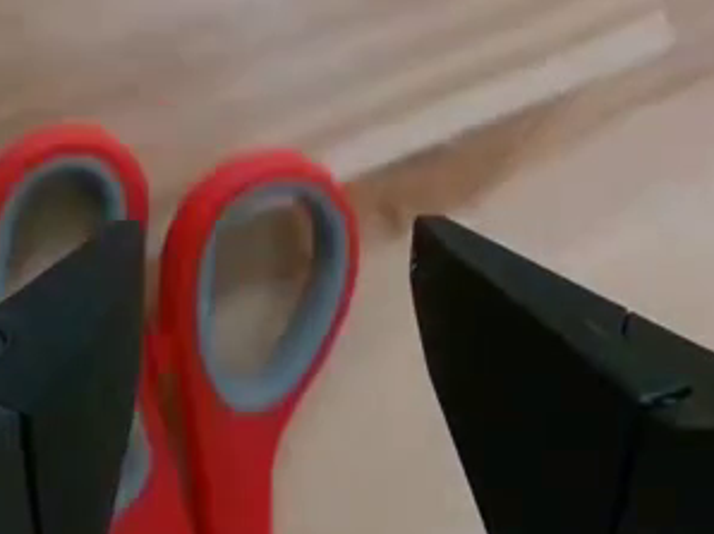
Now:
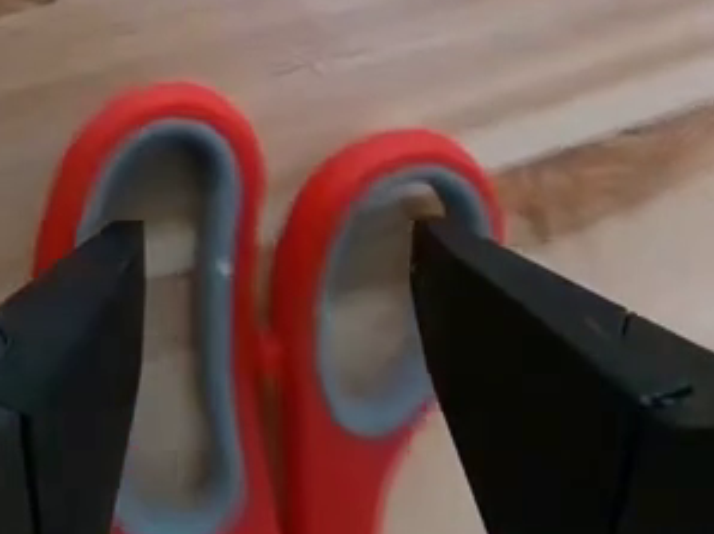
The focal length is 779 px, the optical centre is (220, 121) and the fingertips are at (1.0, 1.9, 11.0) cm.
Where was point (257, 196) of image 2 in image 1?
[142, 216]
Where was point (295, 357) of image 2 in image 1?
[183, 350]
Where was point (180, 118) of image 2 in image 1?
[73, 155]
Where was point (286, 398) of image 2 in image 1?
[180, 384]
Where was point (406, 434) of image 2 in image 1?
[288, 408]
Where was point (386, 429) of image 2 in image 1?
[270, 405]
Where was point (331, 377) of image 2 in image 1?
[214, 363]
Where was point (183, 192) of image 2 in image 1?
[73, 219]
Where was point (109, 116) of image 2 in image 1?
[11, 157]
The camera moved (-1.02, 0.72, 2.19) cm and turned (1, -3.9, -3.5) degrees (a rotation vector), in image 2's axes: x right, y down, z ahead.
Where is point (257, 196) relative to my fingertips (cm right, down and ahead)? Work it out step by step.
In image 1: (142, 216)
Lens distortion: small
With the camera's turn undone = (142, 216) rotated by (-1, 3.9, 3.5) degrees = (189, 226)
Shift in x = 189 - 257 = -68 px
Pixels from centre = 189 - 220 = -31 px
Depth = (focal length * move right - pixels from centre * move ahead) / shift = (779 * (-1.02) - (-31) * 2.19) / (-68) = (-794.58 - (-67.89)) / (-68) = -726.69 / (-68) = 10.7 cm
Right of the camera = (x - centre x) * depth / focal length = (257 - 220) * 10.7 / 779 = 0.5 cm
Down from the camera = (y - centre y) * depth / focal length = (196 - 121) * 10.7 / 779 = 1.0 cm
Offset = (right, down, depth) - fingertips = (0.5, 1.0, 10.7) - (1.0, 1.9, 11.0) = (-0.5, -0.9, -0.3) cm
Between the fingers? yes
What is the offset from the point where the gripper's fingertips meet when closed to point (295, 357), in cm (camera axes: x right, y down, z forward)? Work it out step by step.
In image 1: (183, 350)
Lens distortion: small
With the camera's turn undone = (183, 350) rotated by (-1, 3.9, 3.5) degrees = (222, 363)
Shift in x = 222 - 295 = -73 px
Pixels from centre = 222 - 220 = 2 px
Depth = (focal length * move right - pixels from centre * move ahead) / shift = (779 * (-1.02) - 2 * 2.19) / (-73) = (-794.58 - 4.38) / (-73) = -798.96 / (-73) = 10.9 cm
Right of the camera = (x - centre x) * depth / focal length = (295 - 220) * 10.9 / 779 = 1.0 cm
Down from the camera = (y - centre y) * depth / focal length = (357 - 121) * 10.9 / 779 = 3.3 cm
Offset = (right, down, depth) - fingertips = (1.0, 3.3, 10.9) - (1.0, 1.9, 11.0) = (0.0, 1.4, -0.1) cm
Between the fingers? maybe
